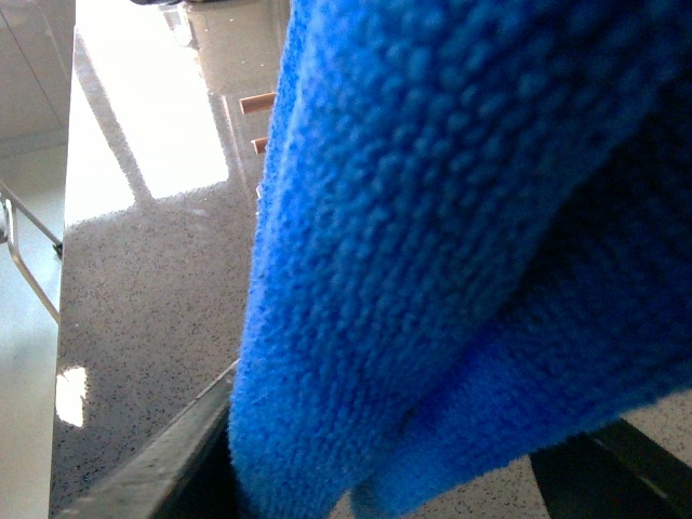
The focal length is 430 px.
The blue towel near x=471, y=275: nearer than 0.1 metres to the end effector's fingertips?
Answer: yes
